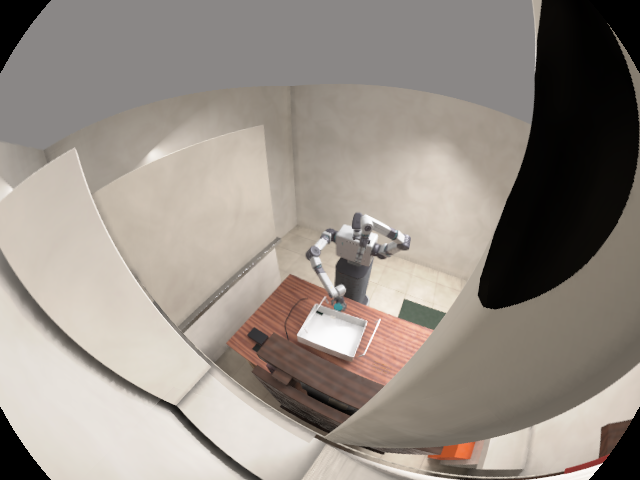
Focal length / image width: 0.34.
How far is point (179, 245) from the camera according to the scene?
4.587 ft

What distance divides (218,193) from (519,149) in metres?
3.383

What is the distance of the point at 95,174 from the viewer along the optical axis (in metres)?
1.061

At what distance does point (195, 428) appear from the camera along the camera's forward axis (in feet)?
1.919

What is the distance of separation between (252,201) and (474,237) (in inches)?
119.74

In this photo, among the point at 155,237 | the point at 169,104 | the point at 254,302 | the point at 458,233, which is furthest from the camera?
the point at 458,233

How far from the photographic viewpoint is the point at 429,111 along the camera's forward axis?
213.9 cm

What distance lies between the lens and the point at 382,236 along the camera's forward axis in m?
3.541

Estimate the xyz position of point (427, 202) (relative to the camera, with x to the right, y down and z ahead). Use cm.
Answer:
(154.1, -53.8, 282.5)

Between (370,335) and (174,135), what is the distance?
2651mm

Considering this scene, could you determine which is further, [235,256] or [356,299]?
[356,299]

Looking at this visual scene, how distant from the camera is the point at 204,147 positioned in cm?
133.1

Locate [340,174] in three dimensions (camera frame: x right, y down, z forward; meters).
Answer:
(0.323, -1.032, 3.310)

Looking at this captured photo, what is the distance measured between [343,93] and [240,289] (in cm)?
286.4

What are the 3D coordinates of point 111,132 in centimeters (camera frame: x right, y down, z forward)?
(-176.5, -91.0, 106.3)

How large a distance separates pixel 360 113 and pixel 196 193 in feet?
7.722

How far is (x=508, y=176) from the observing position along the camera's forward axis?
197.6 centimetres

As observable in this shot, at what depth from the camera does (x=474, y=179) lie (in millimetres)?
2280

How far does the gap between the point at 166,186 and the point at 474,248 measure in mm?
3774

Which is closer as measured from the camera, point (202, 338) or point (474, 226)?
point (202, 338)

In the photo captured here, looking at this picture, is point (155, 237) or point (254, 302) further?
point (254, 302)

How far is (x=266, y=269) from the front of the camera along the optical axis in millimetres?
2588

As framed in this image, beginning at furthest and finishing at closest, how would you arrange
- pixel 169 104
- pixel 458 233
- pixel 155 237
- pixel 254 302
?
pixel 458 233
pixel 254 302
pixel 169 104
pixel 155 237
